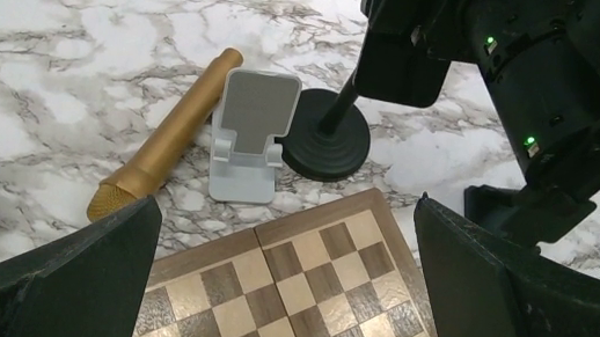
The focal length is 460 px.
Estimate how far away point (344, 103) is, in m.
0.444
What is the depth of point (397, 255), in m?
0.452
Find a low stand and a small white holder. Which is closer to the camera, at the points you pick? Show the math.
Low stand: pixel (327, 141), depth ≈ 49.5 cm
Small white holder: pixel (254, 114), depth ≈ 40.6 cm
Compare the depths: 40.6 < 49.5
Answer: small white holder
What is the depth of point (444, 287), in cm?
11.9
